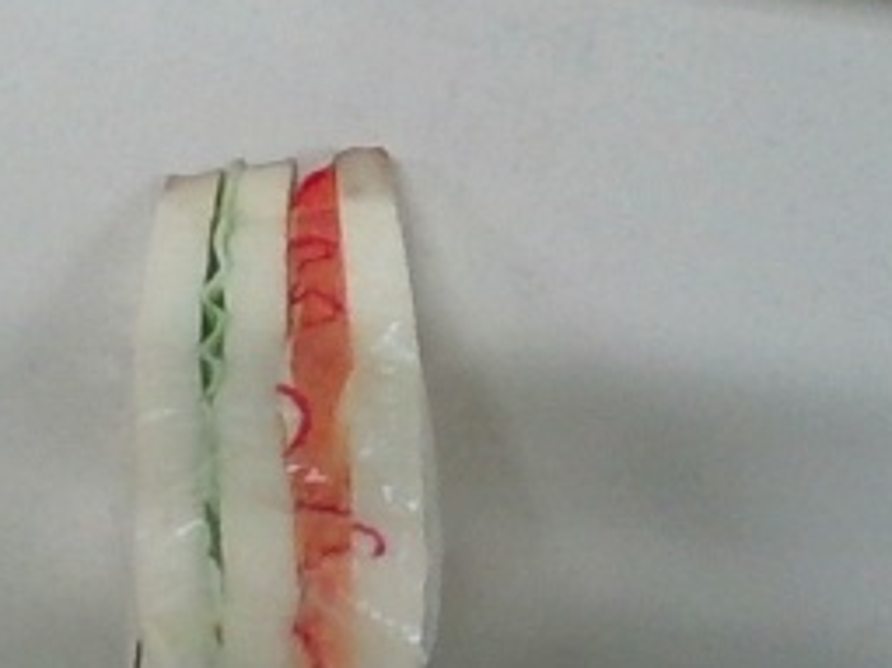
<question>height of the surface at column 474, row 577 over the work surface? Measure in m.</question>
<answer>0.000 m</answer>
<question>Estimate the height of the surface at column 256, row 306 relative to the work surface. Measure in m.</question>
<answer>0.038 m</answer>
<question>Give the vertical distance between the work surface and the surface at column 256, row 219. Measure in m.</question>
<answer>0.021 m</answer>
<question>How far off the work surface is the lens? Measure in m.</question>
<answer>0.276 m</answer>
